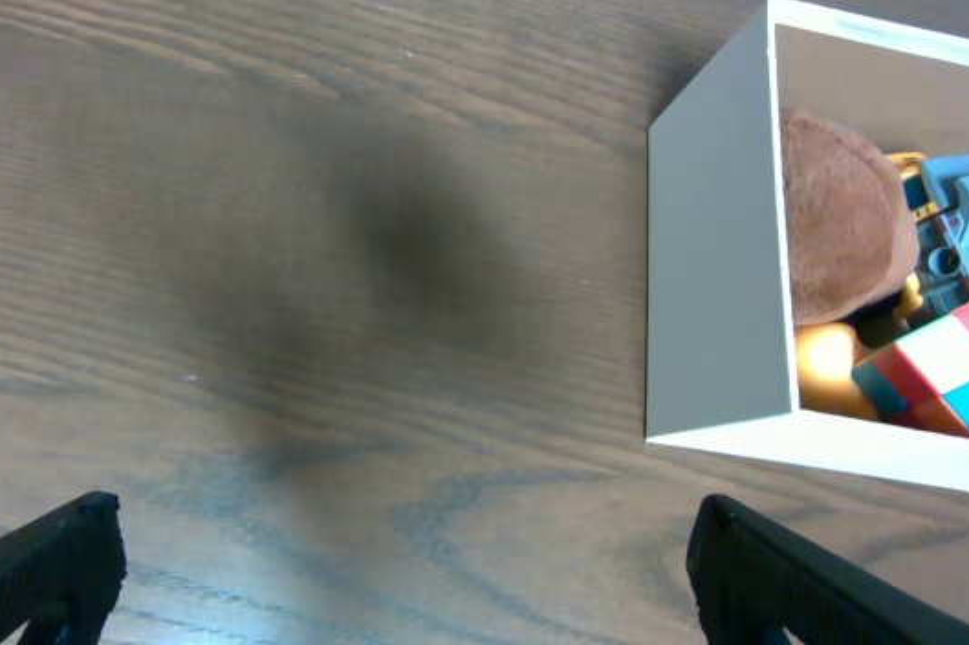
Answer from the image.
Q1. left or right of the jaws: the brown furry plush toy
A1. Right

